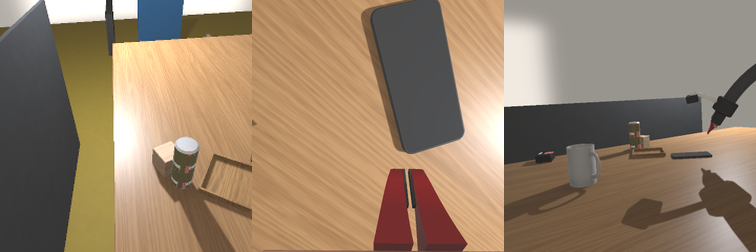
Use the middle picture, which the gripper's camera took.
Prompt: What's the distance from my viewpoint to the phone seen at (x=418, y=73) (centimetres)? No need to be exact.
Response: 20 cm

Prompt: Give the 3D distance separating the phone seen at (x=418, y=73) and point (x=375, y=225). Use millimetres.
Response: 173 mm

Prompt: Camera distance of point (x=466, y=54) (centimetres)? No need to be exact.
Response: 21 cm

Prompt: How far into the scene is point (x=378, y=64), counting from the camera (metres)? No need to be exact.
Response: 0.20 m

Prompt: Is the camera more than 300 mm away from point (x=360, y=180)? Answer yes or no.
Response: No

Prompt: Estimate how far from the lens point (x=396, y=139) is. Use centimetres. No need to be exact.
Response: 22 cm

